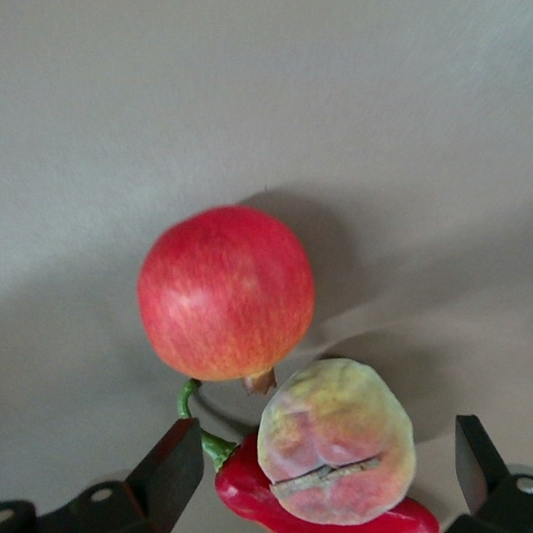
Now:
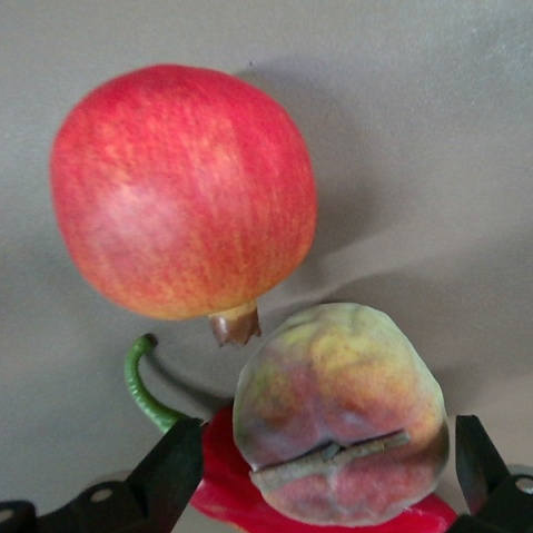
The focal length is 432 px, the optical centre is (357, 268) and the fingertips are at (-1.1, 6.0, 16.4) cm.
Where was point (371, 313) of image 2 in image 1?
[355, 369]
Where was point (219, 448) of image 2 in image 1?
[248, 467]
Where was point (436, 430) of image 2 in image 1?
[399, 456]
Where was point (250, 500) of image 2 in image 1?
[272, 505]
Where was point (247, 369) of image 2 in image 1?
[266, 412]
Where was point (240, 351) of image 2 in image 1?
[262, 398]
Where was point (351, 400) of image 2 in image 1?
[336, 437]
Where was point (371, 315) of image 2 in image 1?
[355, 371]
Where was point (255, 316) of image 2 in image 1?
[272, 373]
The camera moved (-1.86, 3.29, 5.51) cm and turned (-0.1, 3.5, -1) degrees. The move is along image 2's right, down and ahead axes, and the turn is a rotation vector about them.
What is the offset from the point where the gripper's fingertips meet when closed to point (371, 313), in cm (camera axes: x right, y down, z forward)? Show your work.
Same point in image 1: (355, 369)
Lens distortion: small
With the camera's turn undone = (355, 369) rotated by (0.1, -3.5, 1) degrees = (327, 368)
Shift in y = 368 - 313 = 55 px
Pixels from centre = 368 - 268 = 100 px
Depth = (focal length * move down - pixels from centre * move ahead) / shift = (432 * 3.29 - 100 * 5.51) / 55 = (1421.28 - 551) / 55 = 870.28 / 55 = 15.8 cm
Right of the camera = (x - centre x) * depth / focal length = (371 - 357) * 15.8 / 432 = 0.5 cm
Down from the camera = (y - centre y) * depth / focal length = (313 - 268) * 15.8 / 432 = 1.6 cm
Offset = (right, down, depth) - fingertips = (0.5, 1.6, 15.8) - (-1.1, 6.0, 16.4) = (1.6, -4.4, -0.6) cm
Between the fingers? no
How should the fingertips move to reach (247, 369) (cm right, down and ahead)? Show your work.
Same point in image 1: (266, 412)
Lens distortion: small
With the camera's turn undone = (266, 412) rotated by (0.1, -3.5, 1) degrees = (236, 411)
Shift in y = 411 - 369 = 42 px
Pixels from centre = 411 - 268 = 143 px
Depth = (focal length * move down - pixels from centre * move ahead) / shift = (432 * 3.29 - 143 * 5.51) / 42 = (1421.28 - 787.93) / 42 = 633.35 / 42 = 15.1 cm
Right of the camera = (x - centre x) * depth / focal length = (247 - 357) * 15.1 / 432 = -3.8 cm
Down from the camera = (y - centre y) * depth / focal length = (369 - 268) * 15.1 / 432 = 3.5 cm
Offset = (right, down, depth) - fingertips = (-3.8, 3.5, 15.1) - (-1.1, 6.0, 16.4) = (-2.7, -2.5, -1.3) cm
Between the fingers? no
